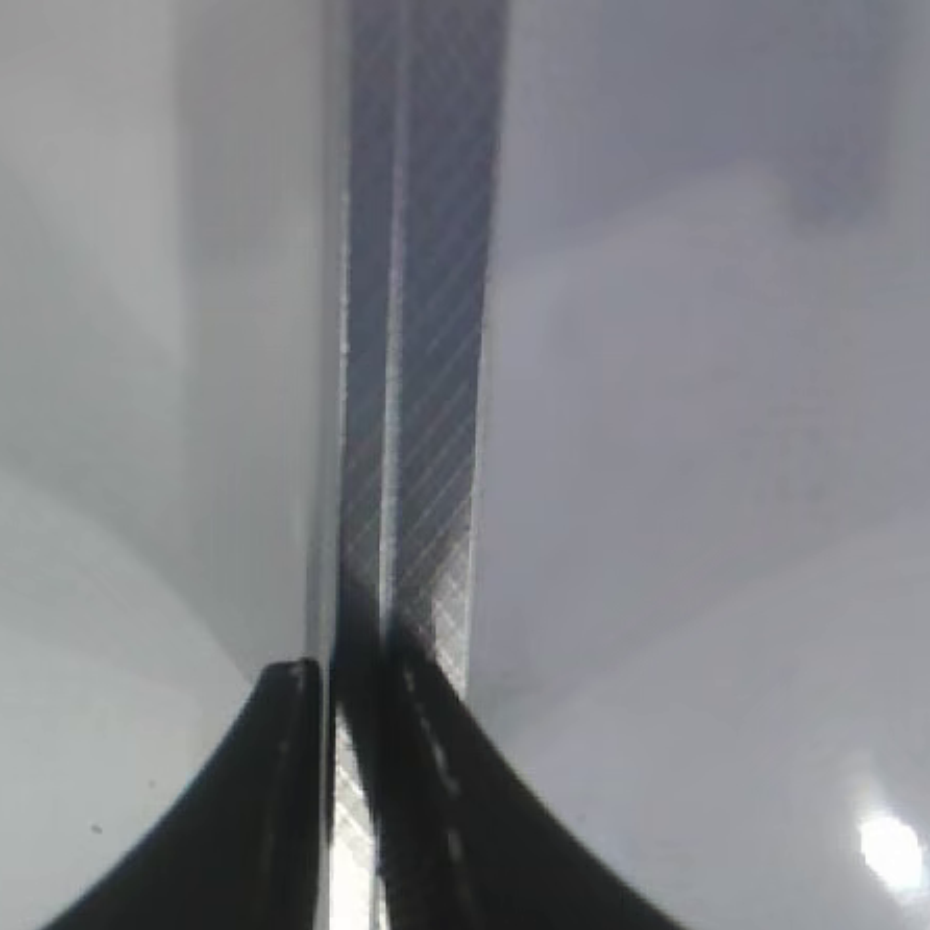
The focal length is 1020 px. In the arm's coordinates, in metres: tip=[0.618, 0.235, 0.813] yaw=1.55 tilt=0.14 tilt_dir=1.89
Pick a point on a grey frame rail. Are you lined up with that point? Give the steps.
Grey frame rail: at (420, 376)
Spot straight below the gripper: (359, 768)
Error right in the picture ≈ 0.005 m
Error up in the picture ≈ 0.047 m
Picture right, in the arm's axes = (cos(yaw), sin(yaw)) = (cos(1.55), sin(1.55)) = (0.021, 1.000)
Picture up, in the arm's axes = (-sin(yaw), cos(yaw)) = (-1.000, 0.021)
Move = error right × picture right + error up × picture up = 0.005 × (0.021, 1.000) + 0.047 × (-1.000, 0.021) = (-0.047, 0.006) m
Target = tip + move = (0.618, 0.235) + (-0.047, 0.006) = (0.571, 0.241) m
Length of the move = √((-0.047)² + 0.006²) = 0.047 m
Lined up (within 0.02 m)? 0.047 ≥ 0.02, so no
